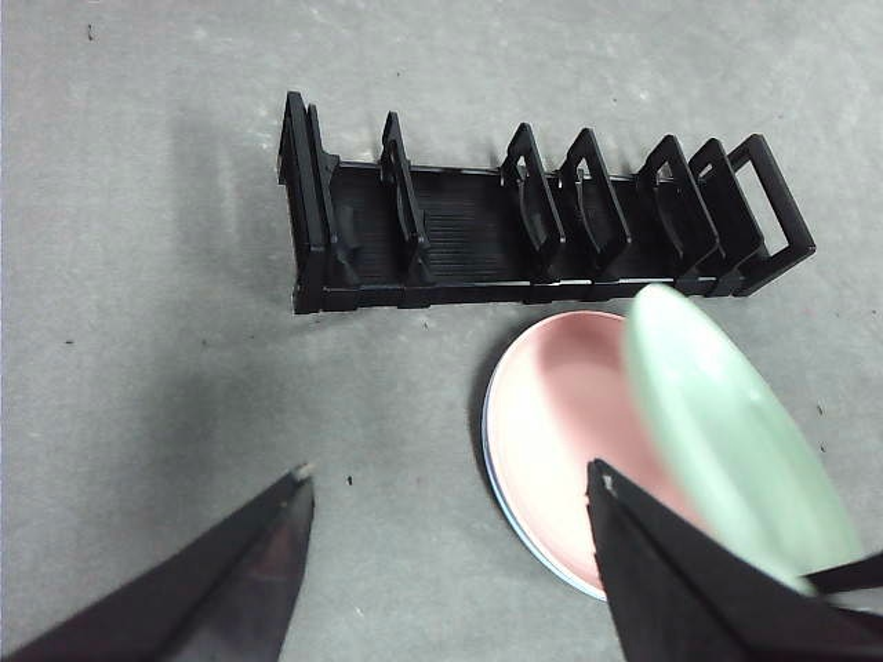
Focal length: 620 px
Tell me if the tool tip is pointed at the black rack at (391, 233) with no more than 3 cm of miss.
Answer:
no
What's the forward offset of the black rack at (391, 233) from the fingertips along the tool axis?
Answer:
35.3 cm
The green plate at (737, 454), left or right of the fingertips, and how much?
Answer:
16.8 cm to the right
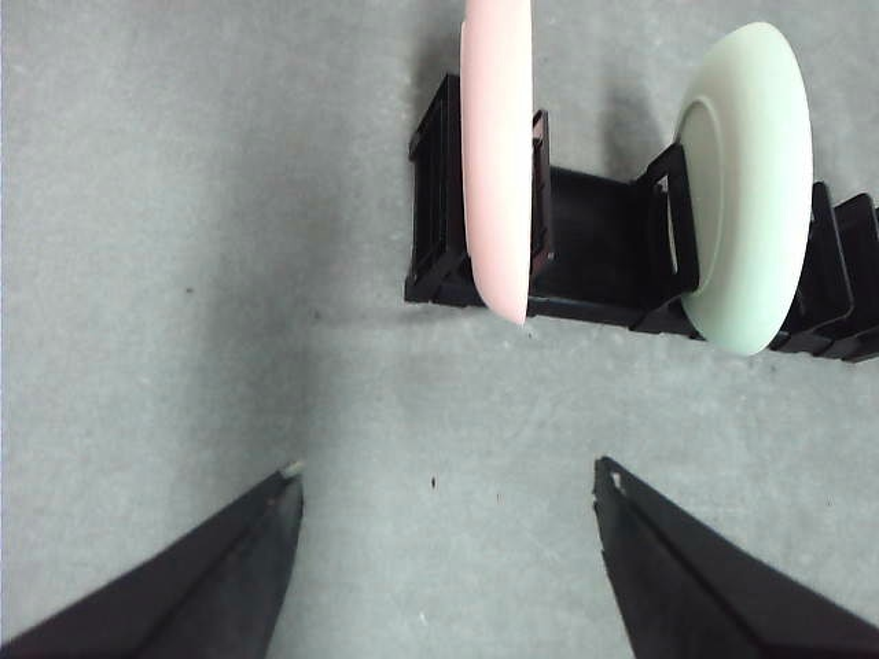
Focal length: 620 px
What's the forward offset of the black rack at (614, 261) from the fingertips along the tool axis?
Answer:
35.0 cm
The black rack at (614, 261), left or right of the fingertips, and how much?
Answer:
12.2 cm to the right
